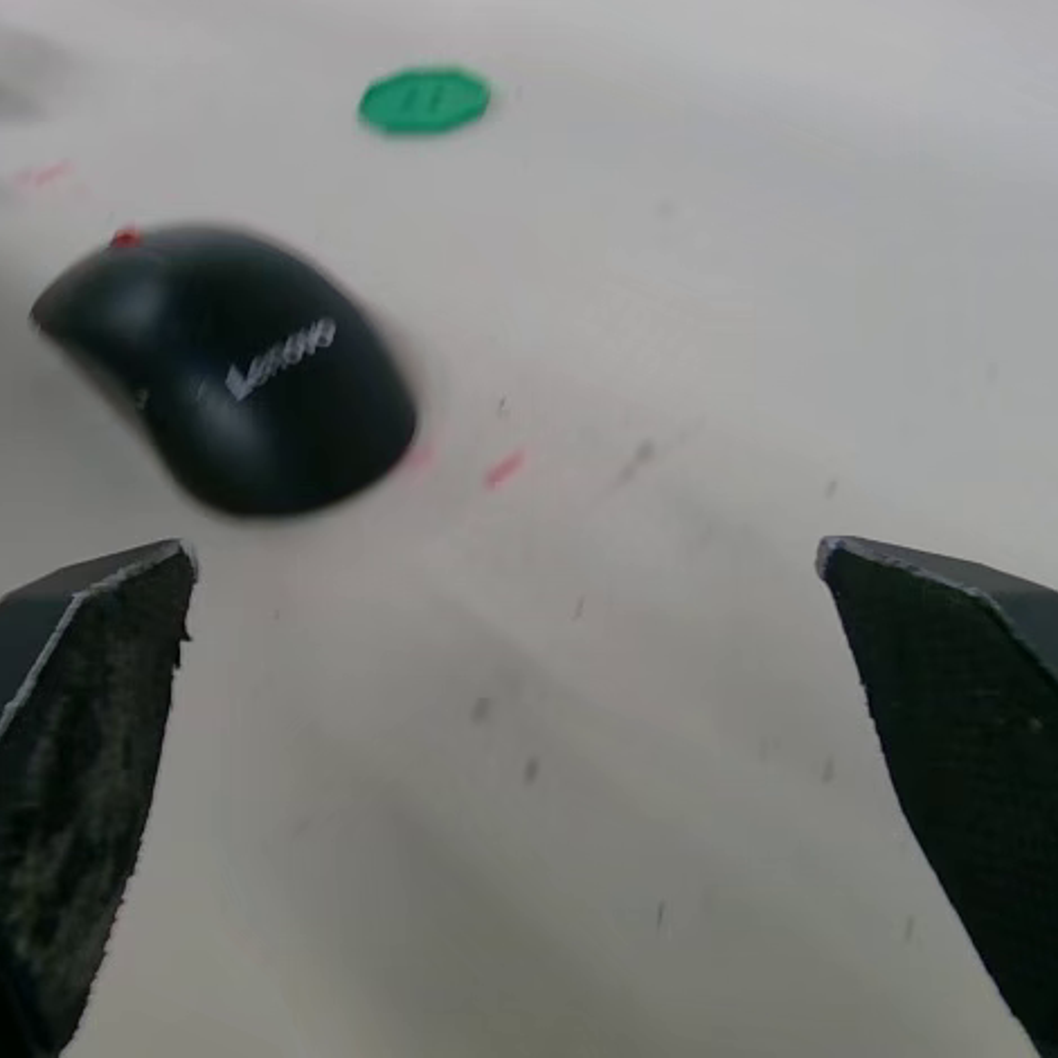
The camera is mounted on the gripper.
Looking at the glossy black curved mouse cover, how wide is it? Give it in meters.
0.055 m
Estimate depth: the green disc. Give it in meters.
Its depth is about 0.306 m.
